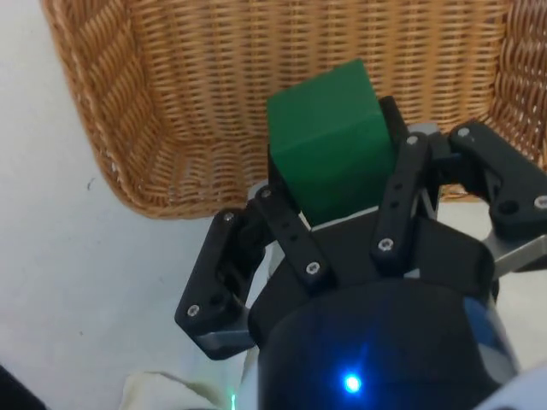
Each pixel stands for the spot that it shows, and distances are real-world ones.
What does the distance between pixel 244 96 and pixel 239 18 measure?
2.10 inches

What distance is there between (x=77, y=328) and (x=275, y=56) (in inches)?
14.86

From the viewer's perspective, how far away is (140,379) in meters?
0.609

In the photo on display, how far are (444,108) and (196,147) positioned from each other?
18.2 cm

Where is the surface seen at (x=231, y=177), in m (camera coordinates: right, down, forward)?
(-0.032, -0.027, 0.375)

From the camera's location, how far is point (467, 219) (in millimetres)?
448

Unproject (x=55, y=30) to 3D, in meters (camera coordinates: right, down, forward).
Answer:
(-0.118, -0.099, 0.283)

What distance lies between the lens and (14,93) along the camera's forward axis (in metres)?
0.378

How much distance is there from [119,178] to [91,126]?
41 mm

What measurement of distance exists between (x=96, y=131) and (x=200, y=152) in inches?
3.28

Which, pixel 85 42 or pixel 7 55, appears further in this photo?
pixel 7 55

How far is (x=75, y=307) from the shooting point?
537 millimetres

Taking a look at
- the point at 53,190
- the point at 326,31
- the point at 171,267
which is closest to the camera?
the point at 326,31

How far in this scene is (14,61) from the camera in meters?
0.361

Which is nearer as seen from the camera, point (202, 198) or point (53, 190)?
point (202, 198)

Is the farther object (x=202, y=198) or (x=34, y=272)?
(x=34, y=272)

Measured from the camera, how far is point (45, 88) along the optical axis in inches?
14.76

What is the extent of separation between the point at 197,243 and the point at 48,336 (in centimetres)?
22.9

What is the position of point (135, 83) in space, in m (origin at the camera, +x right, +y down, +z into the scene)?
(-0.093, -0.087, 0.348)

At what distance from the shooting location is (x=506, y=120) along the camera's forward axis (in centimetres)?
36.3

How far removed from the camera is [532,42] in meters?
0.322

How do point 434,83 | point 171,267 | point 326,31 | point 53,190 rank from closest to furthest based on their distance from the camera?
point 326,31
point 434,83
point 53,190
point 171,267

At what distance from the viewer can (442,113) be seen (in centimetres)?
37.2
